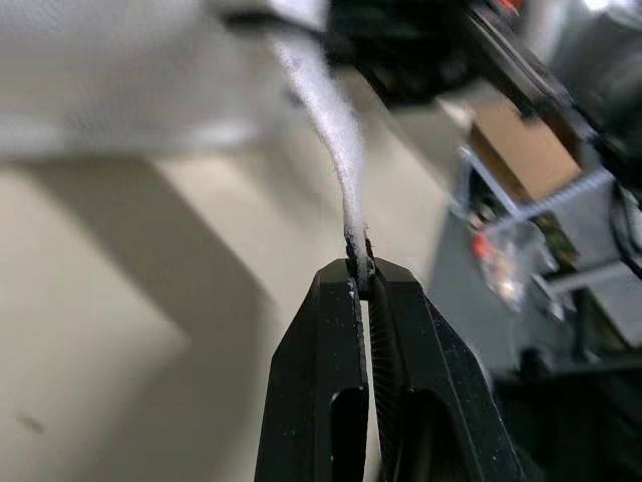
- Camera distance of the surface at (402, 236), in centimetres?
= 18.3
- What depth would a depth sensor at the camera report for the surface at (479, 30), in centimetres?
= 11.6
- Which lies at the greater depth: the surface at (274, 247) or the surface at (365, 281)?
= surface at (274, 247)
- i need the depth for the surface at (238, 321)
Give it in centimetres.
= 11.5
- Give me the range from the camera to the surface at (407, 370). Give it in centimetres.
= 6.2
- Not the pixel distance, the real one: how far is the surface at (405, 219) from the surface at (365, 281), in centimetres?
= 10.9
